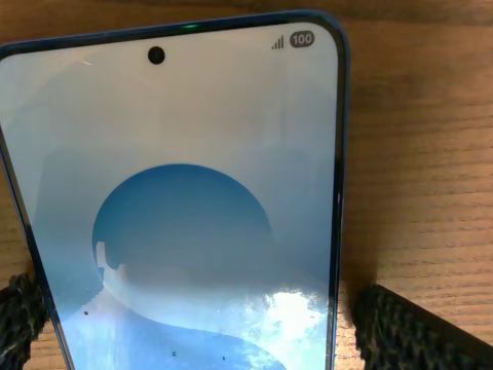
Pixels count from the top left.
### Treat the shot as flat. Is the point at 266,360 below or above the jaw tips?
below

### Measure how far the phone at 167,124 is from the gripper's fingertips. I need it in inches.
2.1 inches

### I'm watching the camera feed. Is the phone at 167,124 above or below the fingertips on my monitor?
above

